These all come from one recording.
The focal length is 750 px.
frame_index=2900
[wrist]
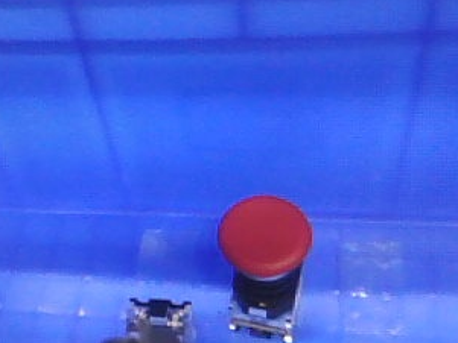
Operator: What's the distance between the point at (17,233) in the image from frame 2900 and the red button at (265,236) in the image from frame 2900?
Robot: 162 millimetres
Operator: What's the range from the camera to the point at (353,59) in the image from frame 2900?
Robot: 313 millimetres
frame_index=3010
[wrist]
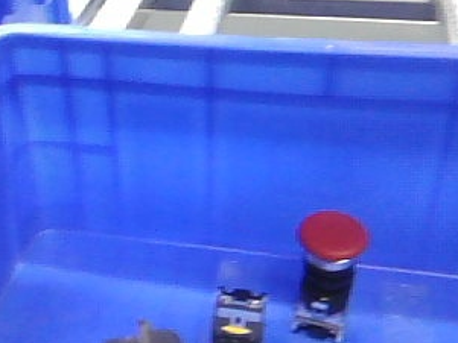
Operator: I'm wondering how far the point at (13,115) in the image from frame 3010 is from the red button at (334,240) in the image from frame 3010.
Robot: 214 millimetres
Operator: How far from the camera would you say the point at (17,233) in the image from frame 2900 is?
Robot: 406 millimetres
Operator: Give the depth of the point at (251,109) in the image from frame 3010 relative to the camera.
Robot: 459 millimetres
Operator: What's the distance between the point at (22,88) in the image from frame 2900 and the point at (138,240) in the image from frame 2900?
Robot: 109 millimetres
